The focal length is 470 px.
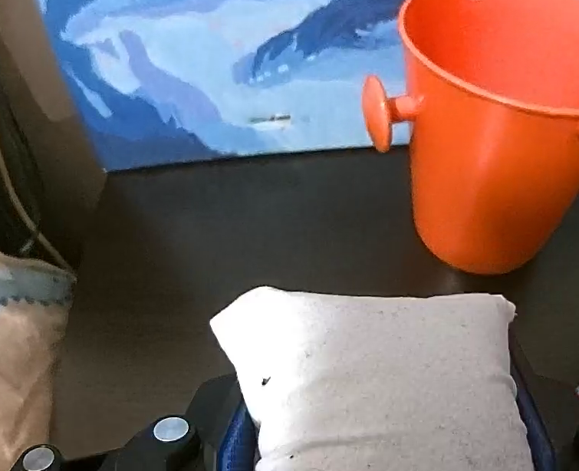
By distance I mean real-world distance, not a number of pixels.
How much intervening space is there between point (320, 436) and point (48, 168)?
16.99 inches

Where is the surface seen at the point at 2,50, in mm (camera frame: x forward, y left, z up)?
(333, 258, 154)

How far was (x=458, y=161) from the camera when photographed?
0.199 metres

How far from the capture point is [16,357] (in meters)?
0.263

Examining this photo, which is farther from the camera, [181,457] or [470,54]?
[470,54]

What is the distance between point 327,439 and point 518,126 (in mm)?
139

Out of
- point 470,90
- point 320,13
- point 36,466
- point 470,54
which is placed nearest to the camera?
point 36,466

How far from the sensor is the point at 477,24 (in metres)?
0.232

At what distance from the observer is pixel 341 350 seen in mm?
89

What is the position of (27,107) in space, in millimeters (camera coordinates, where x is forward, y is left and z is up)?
(378, 248, 113)

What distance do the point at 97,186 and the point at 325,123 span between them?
0.792 feet

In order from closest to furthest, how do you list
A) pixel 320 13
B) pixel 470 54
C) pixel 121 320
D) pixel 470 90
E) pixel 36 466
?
pixel 36 466, pixel 470 90, pixel 470 54, pixel 320 13, pixel 121 320

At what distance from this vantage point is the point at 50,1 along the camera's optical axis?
0.848ft

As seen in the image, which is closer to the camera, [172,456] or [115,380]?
[172,456]

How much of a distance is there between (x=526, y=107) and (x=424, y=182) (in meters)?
0.093

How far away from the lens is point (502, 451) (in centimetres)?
7.0

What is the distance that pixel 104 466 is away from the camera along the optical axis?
79mm

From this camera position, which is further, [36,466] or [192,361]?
[192,361]

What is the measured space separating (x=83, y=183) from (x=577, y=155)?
1.385 ft

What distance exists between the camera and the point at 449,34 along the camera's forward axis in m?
0.233

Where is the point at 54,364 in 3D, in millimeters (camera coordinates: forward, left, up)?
(286, 164, -86)

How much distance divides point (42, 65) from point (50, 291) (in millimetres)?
191

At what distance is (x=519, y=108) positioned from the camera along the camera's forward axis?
15.2 cm
